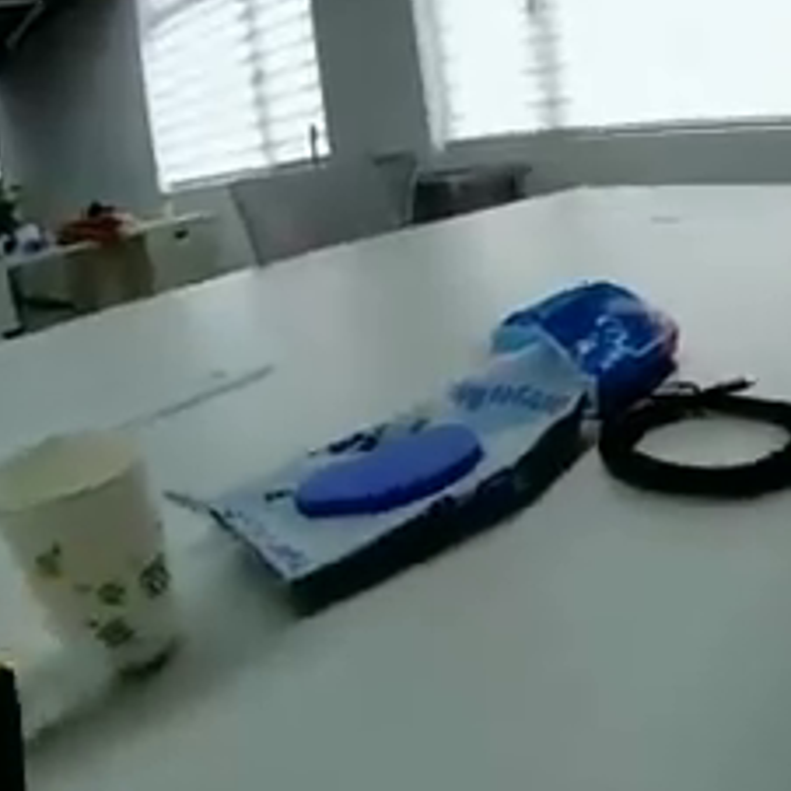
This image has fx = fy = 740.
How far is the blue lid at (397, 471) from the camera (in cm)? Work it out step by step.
True span ≈ 10.0 cm
Opposite edges: (298, 509), (478, 442)
Apparent span = √((478 - 298)² + (509 - 442)²) = 192 px
Depth = focal length · true span / apparent span = 740 · 10.0 / 192 = 38.5 cm
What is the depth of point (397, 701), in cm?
22.9
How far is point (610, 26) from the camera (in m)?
2.489
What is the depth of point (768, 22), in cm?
212.1
